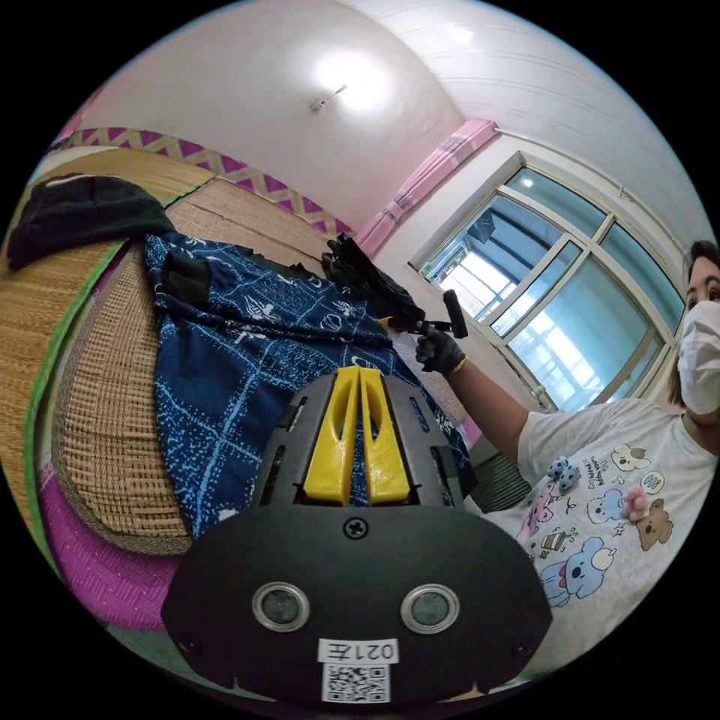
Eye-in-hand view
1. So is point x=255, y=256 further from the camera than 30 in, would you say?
No.
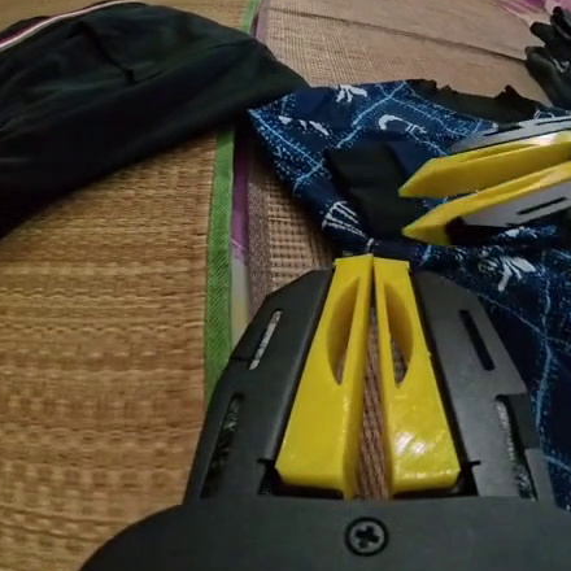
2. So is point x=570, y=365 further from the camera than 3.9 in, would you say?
Yes.
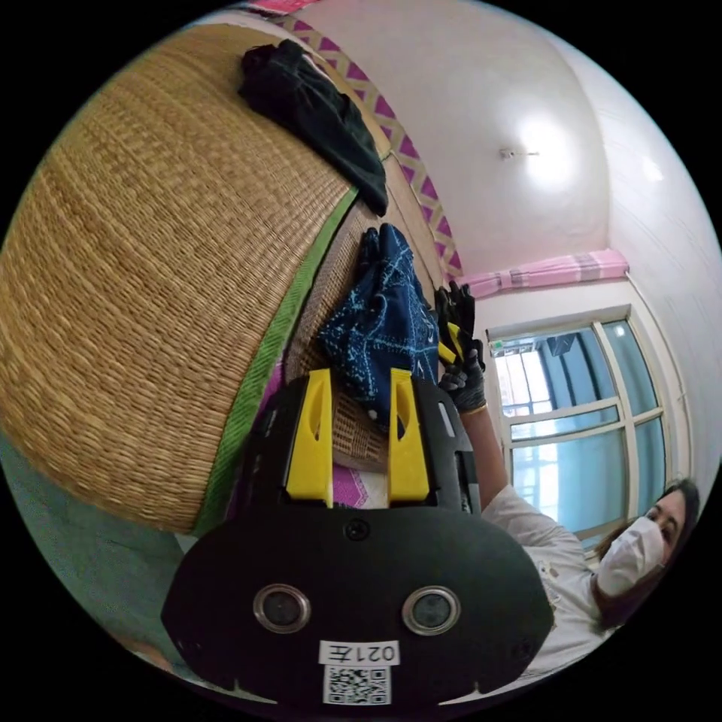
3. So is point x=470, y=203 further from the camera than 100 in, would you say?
No.
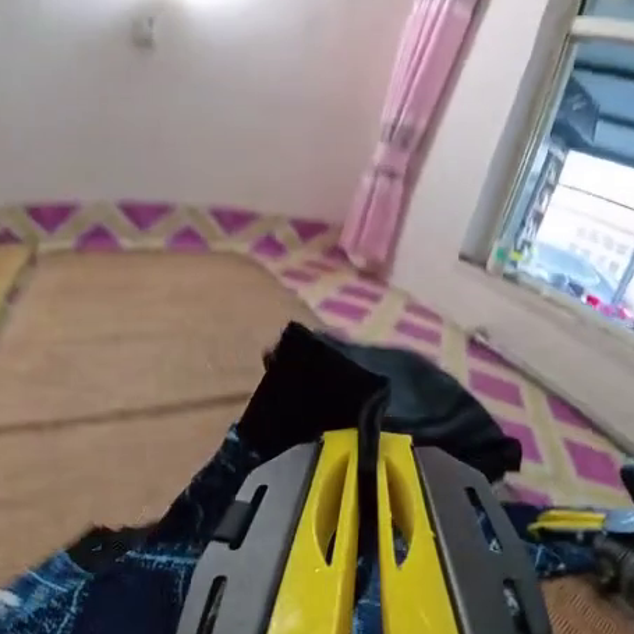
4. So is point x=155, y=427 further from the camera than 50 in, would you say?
No.
